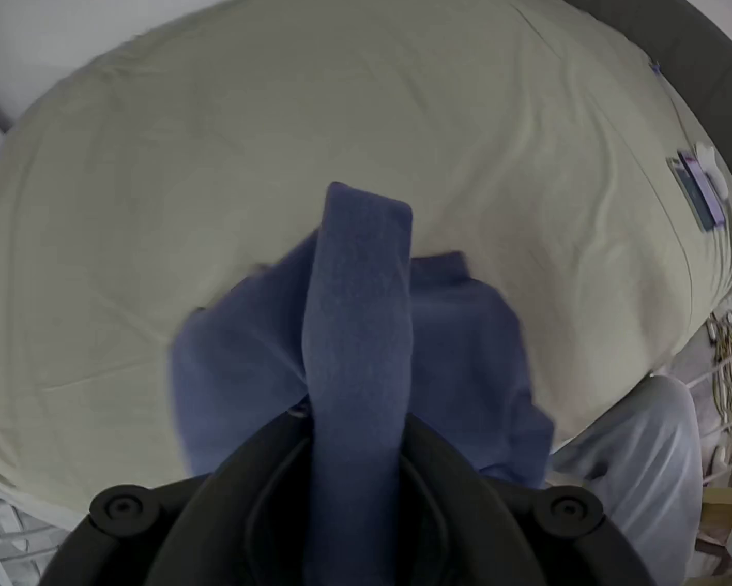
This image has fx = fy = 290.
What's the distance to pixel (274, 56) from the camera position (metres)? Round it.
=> around 0.27m
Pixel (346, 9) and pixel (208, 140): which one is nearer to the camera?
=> pixel (208, 140)
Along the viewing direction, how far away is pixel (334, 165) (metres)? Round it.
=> around 0.22m
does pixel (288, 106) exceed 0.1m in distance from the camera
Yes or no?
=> yes
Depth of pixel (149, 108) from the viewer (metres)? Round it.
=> around 0.24m
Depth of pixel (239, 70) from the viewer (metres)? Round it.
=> around 0.26m
